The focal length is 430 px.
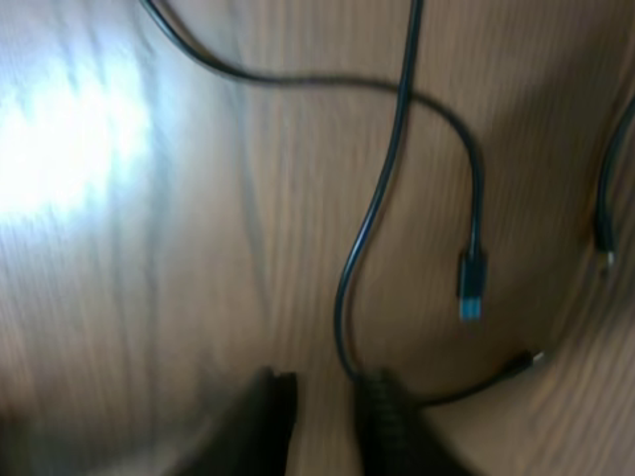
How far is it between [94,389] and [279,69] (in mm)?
228

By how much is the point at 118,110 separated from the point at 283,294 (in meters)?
0.131

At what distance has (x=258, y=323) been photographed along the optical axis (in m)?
0.263

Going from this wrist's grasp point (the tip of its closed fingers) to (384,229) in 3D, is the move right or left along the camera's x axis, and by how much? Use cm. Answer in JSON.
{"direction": "right", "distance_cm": 3.7}

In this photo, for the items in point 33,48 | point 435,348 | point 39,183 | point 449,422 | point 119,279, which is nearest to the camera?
point 33,48

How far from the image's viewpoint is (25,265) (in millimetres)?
243

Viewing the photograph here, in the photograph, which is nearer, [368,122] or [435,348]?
[368,122]

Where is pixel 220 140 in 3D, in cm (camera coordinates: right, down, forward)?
(-5.0, -5.0, 22.2)

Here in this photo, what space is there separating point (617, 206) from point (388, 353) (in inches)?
6.36

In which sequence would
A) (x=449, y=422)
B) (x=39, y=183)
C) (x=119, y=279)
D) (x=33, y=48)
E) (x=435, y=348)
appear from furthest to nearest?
(x=449, y=422) > (x=435, y=348) > (x=119, y=279) > (x=39, y=183) > (x=33, y=48)

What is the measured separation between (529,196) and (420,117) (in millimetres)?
80

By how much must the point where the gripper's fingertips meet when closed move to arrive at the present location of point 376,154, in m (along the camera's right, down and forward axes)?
(0.030, -0.078, 0.132)

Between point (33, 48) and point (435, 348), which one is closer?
point (33, 48)

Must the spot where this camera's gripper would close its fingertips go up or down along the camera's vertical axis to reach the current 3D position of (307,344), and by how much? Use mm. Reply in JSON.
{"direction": "down", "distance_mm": 33}

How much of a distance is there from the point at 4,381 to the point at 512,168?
1.091 ft

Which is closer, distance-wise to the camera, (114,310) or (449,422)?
(114,310)

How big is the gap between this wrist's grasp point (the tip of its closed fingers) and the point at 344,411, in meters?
0.214

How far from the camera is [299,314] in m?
0.261

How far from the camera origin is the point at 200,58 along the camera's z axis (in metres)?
0.207

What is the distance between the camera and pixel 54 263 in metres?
0.243

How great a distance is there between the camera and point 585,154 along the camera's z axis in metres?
0.232

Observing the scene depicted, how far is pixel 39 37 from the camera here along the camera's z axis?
7.92 inches

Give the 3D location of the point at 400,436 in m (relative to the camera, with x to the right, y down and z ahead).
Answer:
(0.013, 0.030, 0.065)

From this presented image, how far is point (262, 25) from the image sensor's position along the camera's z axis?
0.203 m

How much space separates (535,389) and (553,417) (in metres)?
0.032

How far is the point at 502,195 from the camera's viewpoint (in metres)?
0.239

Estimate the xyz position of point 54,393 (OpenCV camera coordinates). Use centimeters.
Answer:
(-16.8, 10.0, 27.6)
